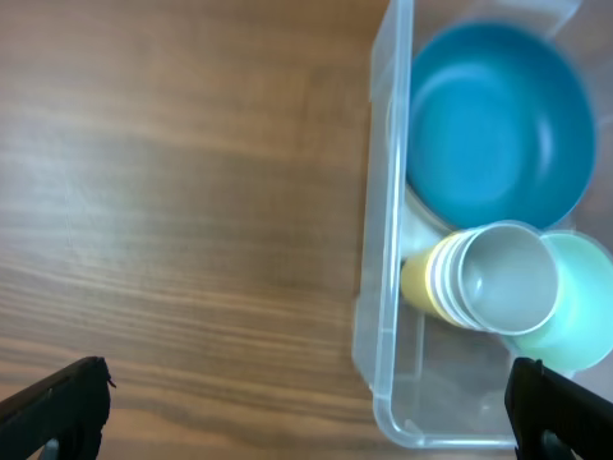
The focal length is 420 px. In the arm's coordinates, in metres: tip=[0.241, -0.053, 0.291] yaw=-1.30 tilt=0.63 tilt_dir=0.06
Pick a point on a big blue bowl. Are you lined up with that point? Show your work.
Big blue bowl: at (502, 152)
Going straight down, the gripper lands at: (261, 314)
Offset right in the image ≈ 0.245 m
Offset up in the image ≈ 0.166 m
Image right, in the arm's axes = (cos(yaw), sin(yaw)) = (cos(-1.30), sin(-1.30)) = (0.267, -0.964)
Image up, in the arm's axes = (-sin(yaw), cos(yaw)) = (0.964, 0.267)
Move = offset right * image right + offset up * image up = 0.245 * (0.267, -0.964) + 0.166 * (0.964, 0.267) = (0.225, -0.192) m
Target = tip + move = (0.241, -0.053) + (0.225, -0.192) = (0.466, -0.245) m
Length of the move = sqrt(0.225^2 + (-0.192)^2) = 0.296 m
Lined up (within 0.02 m)? 0.296 >= 0.02, so no
